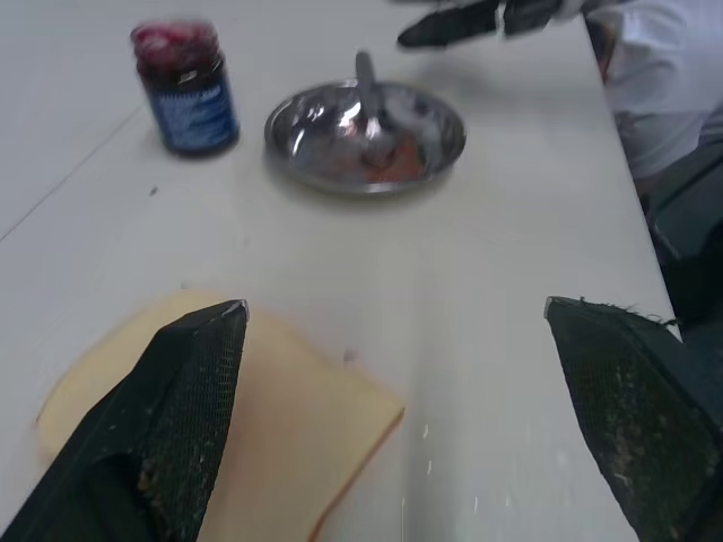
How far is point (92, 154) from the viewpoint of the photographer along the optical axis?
0.325 meters

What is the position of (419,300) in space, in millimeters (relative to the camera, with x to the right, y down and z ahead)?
(32, 14, 242)

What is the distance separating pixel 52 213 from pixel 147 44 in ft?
0.406

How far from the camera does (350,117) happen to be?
34.9cm

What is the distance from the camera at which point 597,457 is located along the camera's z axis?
0.081 m

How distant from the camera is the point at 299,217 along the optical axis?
0.285 meters

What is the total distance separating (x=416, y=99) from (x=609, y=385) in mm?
310

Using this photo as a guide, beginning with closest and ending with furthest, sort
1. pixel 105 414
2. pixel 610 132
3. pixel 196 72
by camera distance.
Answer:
1. pixel 105 414
2. pixel 196 72
3. pixel 610 132

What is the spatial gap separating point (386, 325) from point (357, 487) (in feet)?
0.263

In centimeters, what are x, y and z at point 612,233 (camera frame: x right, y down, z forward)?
(16.3, -2.7, 28.5)

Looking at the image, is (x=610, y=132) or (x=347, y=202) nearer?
(x=347, y=202)

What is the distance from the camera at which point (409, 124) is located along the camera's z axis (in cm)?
34.5

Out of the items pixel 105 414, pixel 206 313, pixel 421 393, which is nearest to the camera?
pixel 105 414

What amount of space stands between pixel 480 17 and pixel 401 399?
0.285m

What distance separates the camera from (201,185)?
0.304m

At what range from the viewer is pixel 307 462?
18.0cm

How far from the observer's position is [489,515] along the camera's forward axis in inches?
6.84

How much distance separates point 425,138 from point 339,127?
0.067 meters

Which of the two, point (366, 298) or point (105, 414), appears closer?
point (105, 414)

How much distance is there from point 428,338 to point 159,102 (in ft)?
0.760

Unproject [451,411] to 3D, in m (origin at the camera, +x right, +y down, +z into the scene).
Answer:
(0.041, 0.062, 0.201)

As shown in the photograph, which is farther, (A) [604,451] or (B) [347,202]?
(B) [347,202]

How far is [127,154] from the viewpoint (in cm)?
32.6
